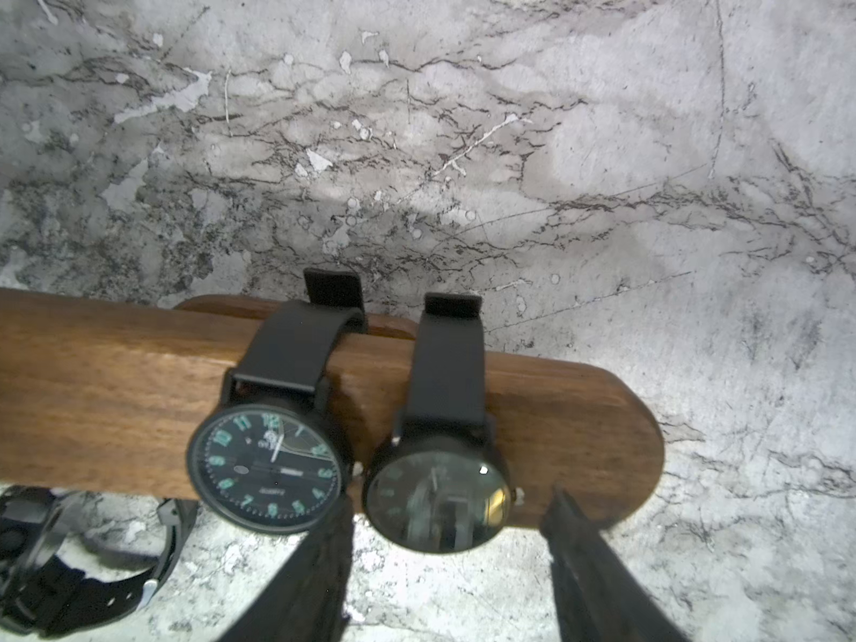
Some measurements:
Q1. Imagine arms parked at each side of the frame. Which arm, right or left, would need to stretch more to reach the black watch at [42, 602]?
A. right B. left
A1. A.

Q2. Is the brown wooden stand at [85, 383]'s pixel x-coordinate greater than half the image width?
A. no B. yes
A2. A.

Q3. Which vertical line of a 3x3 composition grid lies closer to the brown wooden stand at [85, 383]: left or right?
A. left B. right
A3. A.

